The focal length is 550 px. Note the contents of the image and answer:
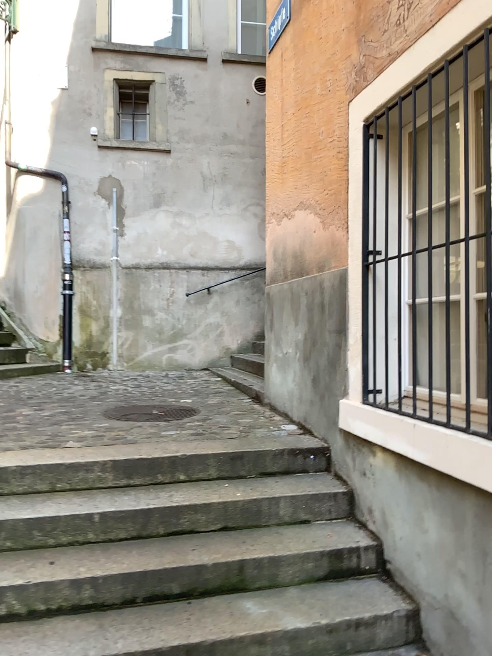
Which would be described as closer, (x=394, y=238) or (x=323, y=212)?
(x=394, y=238)

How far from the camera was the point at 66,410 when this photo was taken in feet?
13.1

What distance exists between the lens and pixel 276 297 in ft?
13.3

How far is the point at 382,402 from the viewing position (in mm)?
2652

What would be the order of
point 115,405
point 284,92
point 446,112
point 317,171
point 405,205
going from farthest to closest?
1. point 115,405
2. point 284,92
3. point 317,171
4. point 405,205
5. point 446,112

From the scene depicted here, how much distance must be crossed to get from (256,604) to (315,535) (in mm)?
471

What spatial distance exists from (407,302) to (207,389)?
9.00 feet

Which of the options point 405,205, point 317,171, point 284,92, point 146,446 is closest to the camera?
point 405,205

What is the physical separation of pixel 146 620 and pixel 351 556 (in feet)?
3.14

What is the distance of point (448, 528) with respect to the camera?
2.04m

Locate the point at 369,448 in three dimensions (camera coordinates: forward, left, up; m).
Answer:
(2.66, -0.59, -0.59)

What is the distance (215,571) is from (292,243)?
2162 mm

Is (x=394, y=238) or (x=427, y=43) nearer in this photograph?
(x=427, y=43)

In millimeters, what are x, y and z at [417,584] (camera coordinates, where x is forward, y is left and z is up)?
(2264, -707, -1070)

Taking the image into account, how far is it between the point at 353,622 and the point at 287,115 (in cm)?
317

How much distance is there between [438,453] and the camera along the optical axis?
207cm

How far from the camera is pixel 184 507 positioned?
2.68m

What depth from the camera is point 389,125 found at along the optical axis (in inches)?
109

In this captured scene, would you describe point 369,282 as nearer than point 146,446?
Yes

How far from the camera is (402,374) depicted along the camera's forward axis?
2479 mm

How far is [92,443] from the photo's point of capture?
3.11 meters

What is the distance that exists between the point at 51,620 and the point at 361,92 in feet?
8.97

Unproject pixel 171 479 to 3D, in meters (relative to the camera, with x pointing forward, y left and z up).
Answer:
(2.91, 0.40, -0.82)
